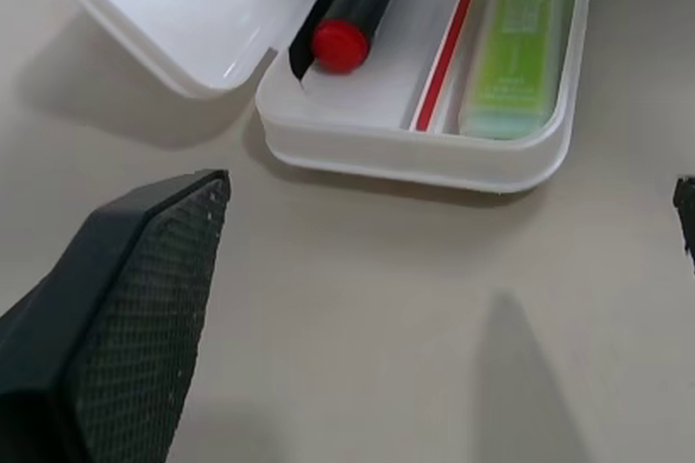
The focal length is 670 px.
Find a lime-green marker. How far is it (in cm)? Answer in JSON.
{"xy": [509, 97], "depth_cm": 18.7}
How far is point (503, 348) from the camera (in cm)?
15.2
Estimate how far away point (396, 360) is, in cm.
15.3
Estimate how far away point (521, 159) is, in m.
0.17
